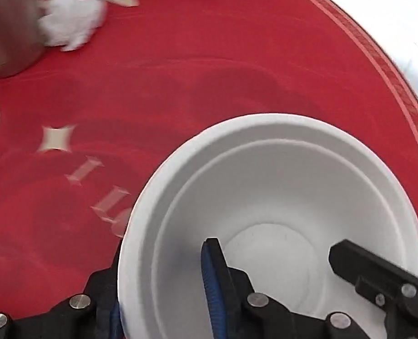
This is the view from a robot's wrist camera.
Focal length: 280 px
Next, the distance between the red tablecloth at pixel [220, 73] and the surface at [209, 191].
Estimated: 3.9 in.
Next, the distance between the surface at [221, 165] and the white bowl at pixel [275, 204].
Estimated: 1.4 in.
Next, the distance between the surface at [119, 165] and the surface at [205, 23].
Estimated: 5.5 in.
